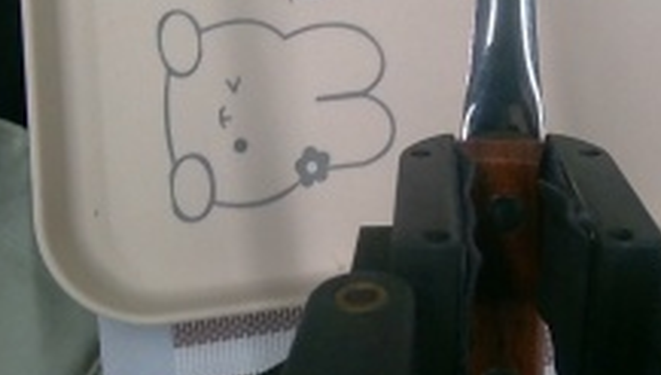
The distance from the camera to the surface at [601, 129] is 8 in.
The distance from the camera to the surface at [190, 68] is 9 in.
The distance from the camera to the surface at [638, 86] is 8 in.
